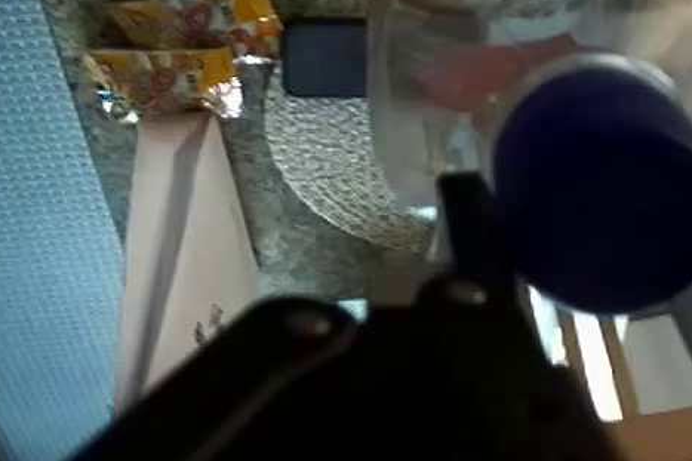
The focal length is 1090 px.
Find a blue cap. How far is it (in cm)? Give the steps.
Pixel: (606, 190)
Edge pixels: (567, 73), (645, 307)
Apparent size = √((645 − 567)² + (307 − 73)²) = 247 px
Real size ≈ 3.7 cm
Distance from the camera = focal length × real size / apparent size = 1090 × 3.7 / 247 = 16.3 cm
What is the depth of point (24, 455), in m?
3.047
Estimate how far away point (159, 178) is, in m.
0.819
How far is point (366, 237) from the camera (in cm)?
99.1
